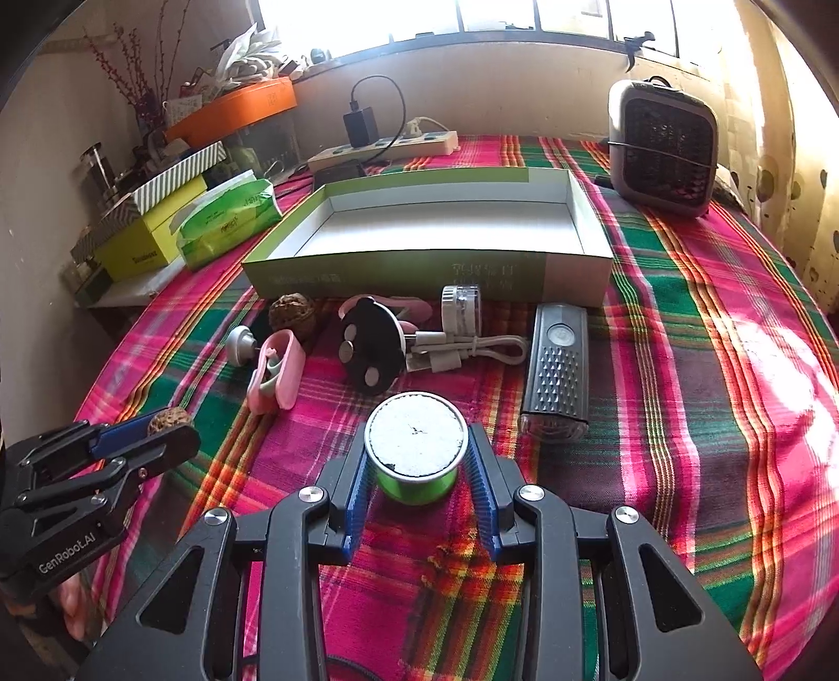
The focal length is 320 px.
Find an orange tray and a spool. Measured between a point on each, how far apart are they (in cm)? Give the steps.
Orange tray: at (246, 105), depth ≈ 37.7 cm
Spool: at (415, 434), depth ≈ 10.4 cm
Gap in the image plane ≈ 54.4 cm
Depth gap = 37.7 - 10.4 = 27.3 cm
Straight-line distance = sqrt(gap in the image plane^2 + depth gap^2) = sqrt(54.4^2 + 27.3^2) = 60.9 cm
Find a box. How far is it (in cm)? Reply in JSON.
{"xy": [517, 232], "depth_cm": 22.5}
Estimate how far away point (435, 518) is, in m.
0.110
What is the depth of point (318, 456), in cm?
13.6
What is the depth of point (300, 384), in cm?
16.6
